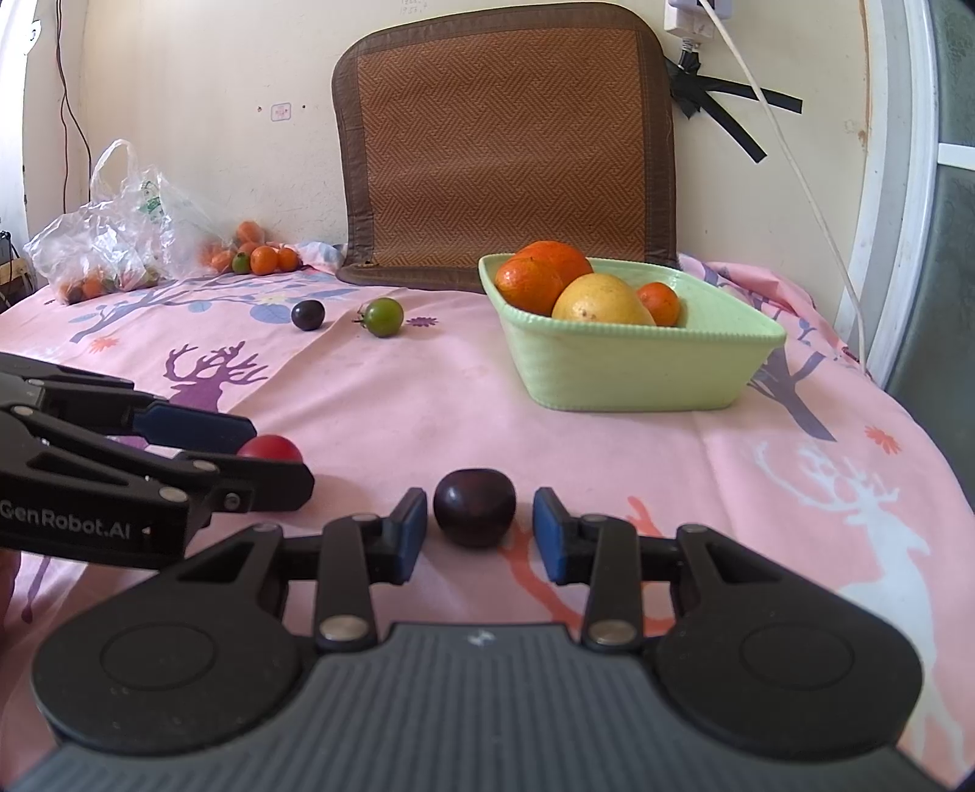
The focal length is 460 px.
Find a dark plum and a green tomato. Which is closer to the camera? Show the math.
Dark plum: at (474, 507), depth ≈ 14.8 cm
Green tomato: at (384, 317), depth ≈ 31.2 cm
Comparison: 14.8 < 31.2
Answer: dark plum
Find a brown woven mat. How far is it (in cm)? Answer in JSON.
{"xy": [506, 147], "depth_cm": 44.9}
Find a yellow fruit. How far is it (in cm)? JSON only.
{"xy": [601, 300], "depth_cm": 22.1}
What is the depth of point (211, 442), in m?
0.168
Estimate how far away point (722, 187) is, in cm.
42.6
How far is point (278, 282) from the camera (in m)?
0.476
